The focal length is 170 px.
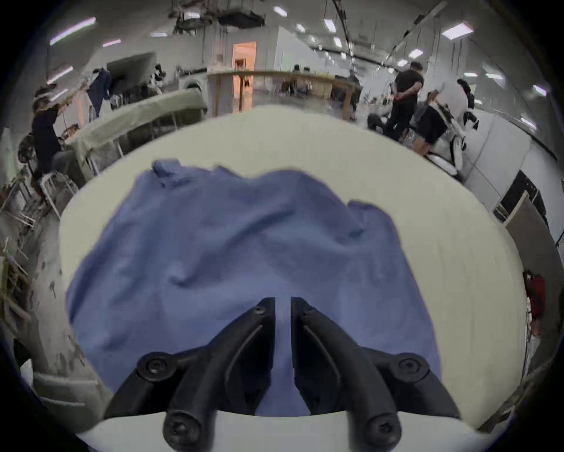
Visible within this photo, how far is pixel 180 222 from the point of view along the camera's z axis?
0.159m

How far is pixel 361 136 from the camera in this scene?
594 millimetres

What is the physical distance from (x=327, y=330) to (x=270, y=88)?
281.57 inches

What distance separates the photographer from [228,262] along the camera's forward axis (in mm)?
145

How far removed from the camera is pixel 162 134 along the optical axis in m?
1.393

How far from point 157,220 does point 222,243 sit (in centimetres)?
9.0

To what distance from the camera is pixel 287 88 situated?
4.712 m

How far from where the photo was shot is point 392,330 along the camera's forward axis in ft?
0.373

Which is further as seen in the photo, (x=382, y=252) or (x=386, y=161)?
(x=386, y=161)

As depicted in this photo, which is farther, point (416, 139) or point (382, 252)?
point (416, 139)

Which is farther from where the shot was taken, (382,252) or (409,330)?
(382,252)

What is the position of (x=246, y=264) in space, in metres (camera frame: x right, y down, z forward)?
(-0.032, 0.034, 0.147)

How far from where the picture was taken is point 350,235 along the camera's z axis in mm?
178

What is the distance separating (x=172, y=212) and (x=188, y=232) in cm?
3.8

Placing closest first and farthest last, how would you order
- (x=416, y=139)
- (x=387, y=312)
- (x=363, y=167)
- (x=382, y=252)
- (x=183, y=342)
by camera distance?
(x=183, y=342) → (x=387, y=312) → (x=382, y=252) → (x=363, y=167) → (x=416, y=139)

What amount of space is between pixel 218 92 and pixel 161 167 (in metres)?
2.192

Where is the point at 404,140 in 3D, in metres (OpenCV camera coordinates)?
(2.008, -1.415, 2.028)

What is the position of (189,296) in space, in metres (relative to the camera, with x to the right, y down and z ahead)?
(-0.079, 0.060, 0.122)

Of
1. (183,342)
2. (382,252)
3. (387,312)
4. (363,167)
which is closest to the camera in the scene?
(183,342)

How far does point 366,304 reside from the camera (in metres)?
0.133

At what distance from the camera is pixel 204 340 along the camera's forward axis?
0.103 meters

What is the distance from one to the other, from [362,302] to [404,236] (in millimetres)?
152

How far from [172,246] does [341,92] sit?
25.136ft
